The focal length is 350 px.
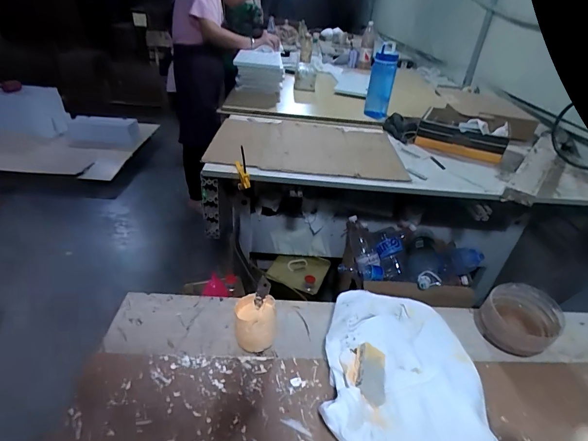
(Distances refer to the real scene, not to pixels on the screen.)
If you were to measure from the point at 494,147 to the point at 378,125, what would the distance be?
0.48 meters

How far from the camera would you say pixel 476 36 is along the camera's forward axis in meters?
2.15

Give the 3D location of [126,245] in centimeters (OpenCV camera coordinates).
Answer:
(-116.0, 17.7, 240.2)

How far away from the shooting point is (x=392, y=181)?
1.07 metres

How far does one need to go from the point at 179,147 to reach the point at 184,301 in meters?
2.29

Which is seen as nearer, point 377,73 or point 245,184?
point 245,184

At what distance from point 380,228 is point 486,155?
1.563 ft

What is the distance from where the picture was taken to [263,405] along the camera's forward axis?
1.423ft

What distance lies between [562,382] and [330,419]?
1.192 feet

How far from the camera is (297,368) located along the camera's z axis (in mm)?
483

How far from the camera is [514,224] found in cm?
152.8

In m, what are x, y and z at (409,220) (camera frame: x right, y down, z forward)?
(0.515, 0.001, 1.539)

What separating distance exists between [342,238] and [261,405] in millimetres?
1193

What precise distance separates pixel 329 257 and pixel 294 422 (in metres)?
1.26

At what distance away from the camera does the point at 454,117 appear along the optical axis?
4.701 ft

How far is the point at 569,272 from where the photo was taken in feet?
4.48

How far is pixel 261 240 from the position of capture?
159.2 centimetres

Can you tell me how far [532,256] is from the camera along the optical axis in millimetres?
1686

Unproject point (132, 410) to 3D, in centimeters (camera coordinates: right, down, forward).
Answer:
(-19.2, 22.5, 41.1)

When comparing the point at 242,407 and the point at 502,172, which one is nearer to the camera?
the point at 242,407

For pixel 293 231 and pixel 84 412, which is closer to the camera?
pixel 84 412

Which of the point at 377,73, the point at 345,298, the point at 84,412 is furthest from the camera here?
the point at 377,73

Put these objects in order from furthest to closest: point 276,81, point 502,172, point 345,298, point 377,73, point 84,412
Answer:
1. point 276,81
2. point 377,73
3. point 502,172
4. point 345,298
5. point 84,412
